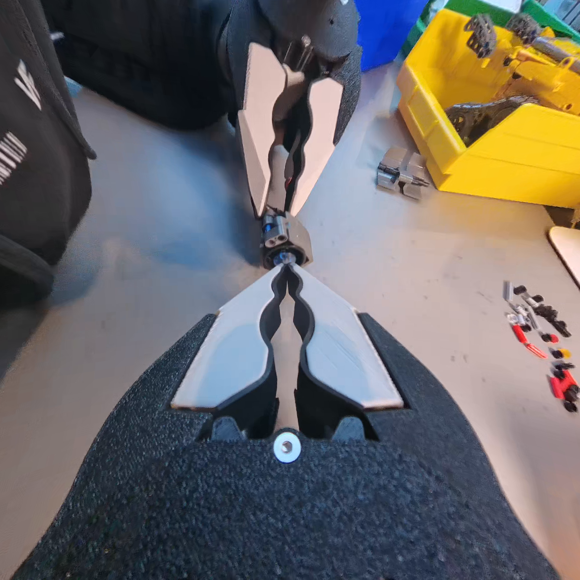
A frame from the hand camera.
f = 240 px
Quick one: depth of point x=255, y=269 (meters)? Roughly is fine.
0.20 meters
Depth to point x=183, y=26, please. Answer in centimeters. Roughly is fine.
22 centimeters
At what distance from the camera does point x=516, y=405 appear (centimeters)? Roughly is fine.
19 centimeters
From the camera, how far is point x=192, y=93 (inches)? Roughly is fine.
10 inches
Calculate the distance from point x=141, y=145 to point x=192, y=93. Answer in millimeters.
85 millimeters
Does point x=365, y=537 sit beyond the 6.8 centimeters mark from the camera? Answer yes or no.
No
